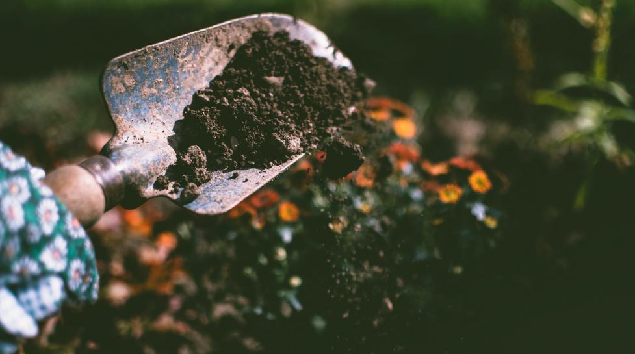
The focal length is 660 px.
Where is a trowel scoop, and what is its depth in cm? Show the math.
Pixel: (156, 112)
Opposite edges: (71, 208), (289, 16)
Apparent span = sqrt((289 - 71)^2 + (208 - 16)^2) = 290 px
Physical span: about 19.3 cm
Depth = focal length * physical span / apparent span = 660 * 19.3 / 290 = 43.9 cm
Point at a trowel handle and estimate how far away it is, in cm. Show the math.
Pixel: (88, 188)
Opposite edges: (44, 182), (124, 188)
Apparent span = sqrt((124 - 44)^2 + (188 - 182)^2) = 80 px
Physical span: about 4.4 cm
Depth = focal length * physical span / apparent span = 660 * 4.4 / 80 = 36.3 cm
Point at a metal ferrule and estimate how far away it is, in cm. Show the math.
Pixel: (106, 178)
Opposite edges: (93, 156), (120, 202)
Apparent span = sqrt((120 - 93)^2 + (202 - 156)^2) = 53 px
Physical span: about 3.1 cm
Depth = focal length * physical span / apparent span = 660 * 3.1 / 53 = 38.6 cm
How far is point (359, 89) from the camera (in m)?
0.487
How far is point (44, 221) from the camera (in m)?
0.332
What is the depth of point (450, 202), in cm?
47.7
